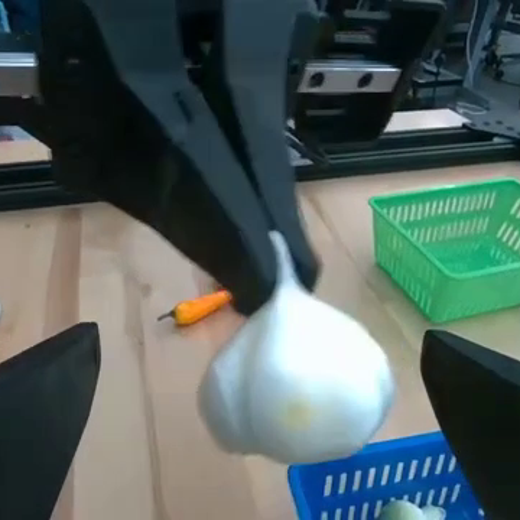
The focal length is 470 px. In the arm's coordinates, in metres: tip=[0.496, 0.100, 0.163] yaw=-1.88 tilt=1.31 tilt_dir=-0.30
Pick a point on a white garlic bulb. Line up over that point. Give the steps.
White garlic bulb: at (298, 379)
Going straight down, the gripper lands at: (265, 343)
Error right in the picture ≈ 0.004 m
Error up in the picture ≈ -0.025 m
Picture right, in the arm's axes = (cos(yaw), sin(yaw)) = (cos(-1.88), sin(-1.88)) = (-0.304, -0.953)
Picture up, in the arm's axes = (-sin(yaw), cos(yaw)) = (0.953, -0.304)
Move = error right × picture right + error up × picture up = 0.004 × (-0.304, -0.953) + (-0.025) × (0.953, -0.304) = (-0.025, 0.004) m
Goal = tip + move = (0.496, 0.100) + (-0.025, 0.004) = (0.471, 0.104) m
Distance to move = √((-0.025)² + 0.004²) = 0.025 m
Lined up to begin with (within 0.02 m)? 0.025 ≥ 0.02, so no
